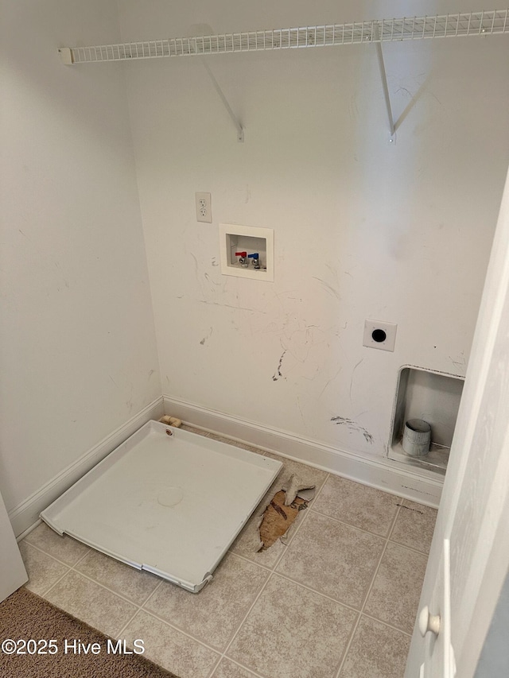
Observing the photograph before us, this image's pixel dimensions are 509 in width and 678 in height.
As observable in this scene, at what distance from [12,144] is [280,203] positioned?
92cm

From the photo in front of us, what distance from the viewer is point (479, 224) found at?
145 cm

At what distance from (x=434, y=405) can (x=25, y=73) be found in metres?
1.90

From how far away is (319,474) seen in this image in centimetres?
212

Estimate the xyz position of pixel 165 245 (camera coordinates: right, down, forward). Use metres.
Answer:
(-0.40, -0.42, 2.10)

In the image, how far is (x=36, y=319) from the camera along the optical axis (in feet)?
5.64

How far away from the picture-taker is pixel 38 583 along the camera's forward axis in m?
1.64

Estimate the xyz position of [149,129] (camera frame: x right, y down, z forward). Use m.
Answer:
(-0.43, -0.85, 1.90)

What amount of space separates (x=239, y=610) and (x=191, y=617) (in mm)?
159

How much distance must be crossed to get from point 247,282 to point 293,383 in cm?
49

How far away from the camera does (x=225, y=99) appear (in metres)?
1.68

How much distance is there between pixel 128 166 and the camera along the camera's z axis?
1971mm

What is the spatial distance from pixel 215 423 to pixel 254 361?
46 cm

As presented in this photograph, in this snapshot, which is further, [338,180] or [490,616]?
[338,180]

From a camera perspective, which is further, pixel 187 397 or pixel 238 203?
pixel 187 397

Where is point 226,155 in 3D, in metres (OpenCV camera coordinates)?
(-0.11, -0.70, 1.78)

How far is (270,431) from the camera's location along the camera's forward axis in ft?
7.29

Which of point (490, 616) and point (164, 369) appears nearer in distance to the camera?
point (490, 616)

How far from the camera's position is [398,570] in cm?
166

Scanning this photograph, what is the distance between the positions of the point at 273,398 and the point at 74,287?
98 centimetres

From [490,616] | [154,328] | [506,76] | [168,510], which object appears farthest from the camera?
[154,328]

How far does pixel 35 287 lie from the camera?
169cm

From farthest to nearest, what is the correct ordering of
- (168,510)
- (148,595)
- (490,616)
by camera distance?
1. (168,510)
2. (148,595)
3. (490,616)
